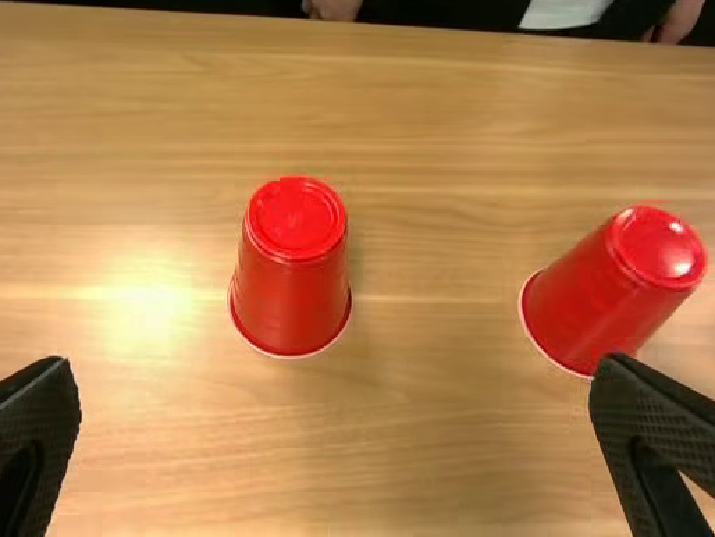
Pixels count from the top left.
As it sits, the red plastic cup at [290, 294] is 4.4 inches tall.
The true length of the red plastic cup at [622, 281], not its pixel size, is 5.3 inches.
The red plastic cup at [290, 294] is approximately 2.8 inches in width.
